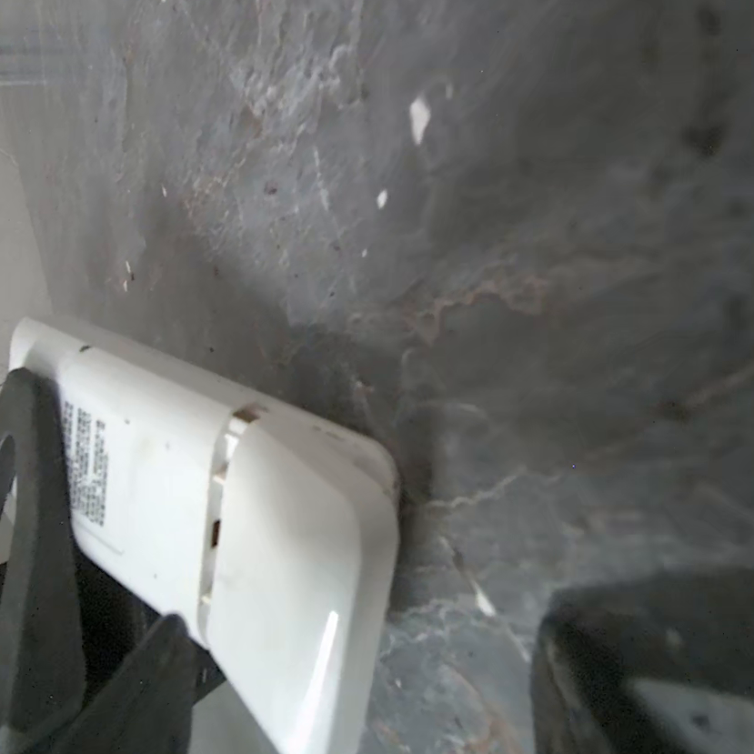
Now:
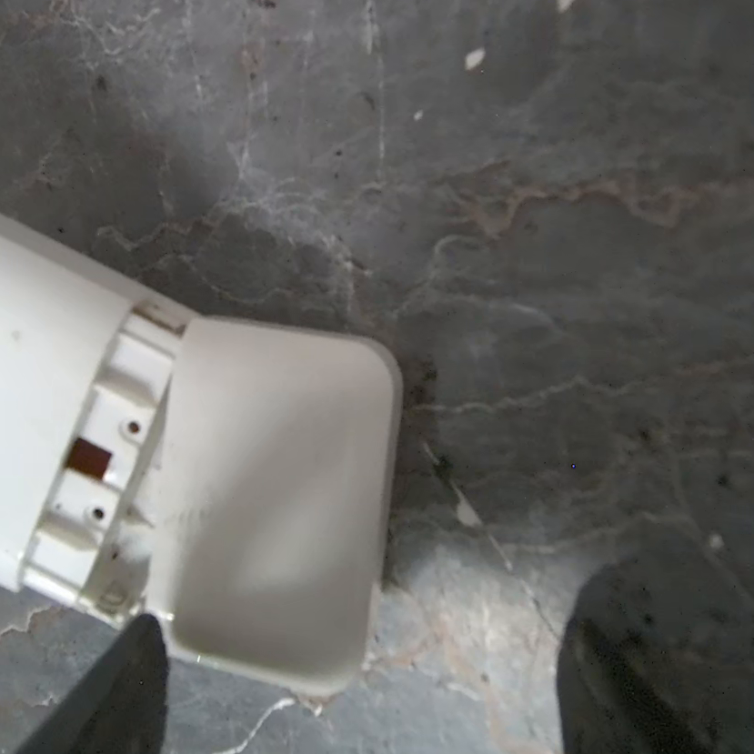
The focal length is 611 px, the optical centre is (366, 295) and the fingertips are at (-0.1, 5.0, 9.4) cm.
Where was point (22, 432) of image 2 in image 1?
[180, 516]
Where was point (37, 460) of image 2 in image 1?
[191, 539]
